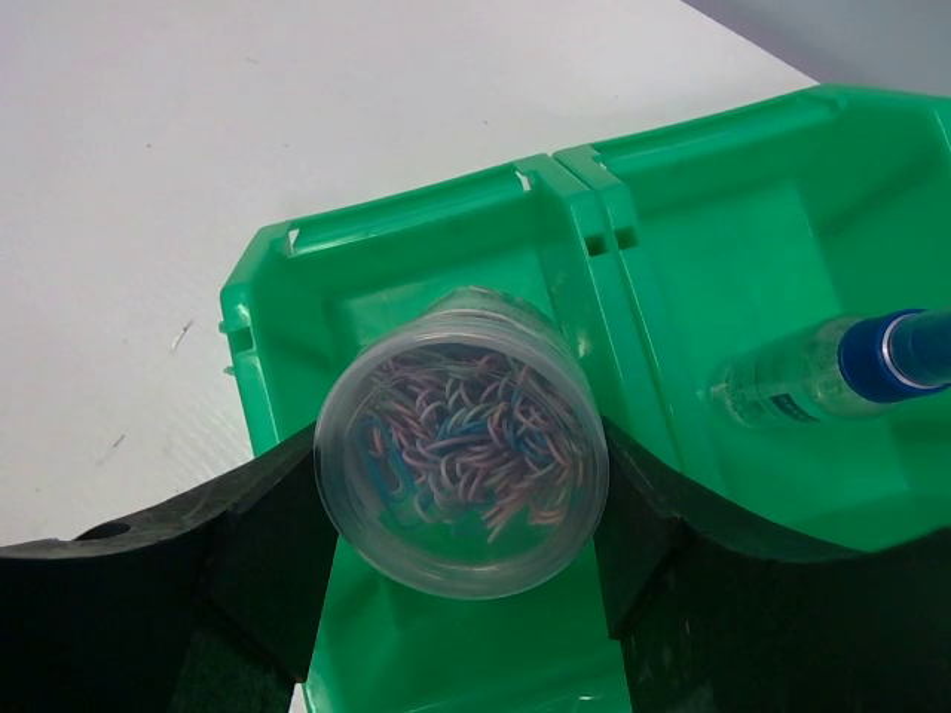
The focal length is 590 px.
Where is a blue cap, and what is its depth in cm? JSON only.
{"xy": [872, 372], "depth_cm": 14.9}
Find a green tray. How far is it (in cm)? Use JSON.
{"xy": [761, 219], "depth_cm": 25.6}
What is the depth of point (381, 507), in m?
0.12
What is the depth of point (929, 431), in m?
0.22
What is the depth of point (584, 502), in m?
0.12
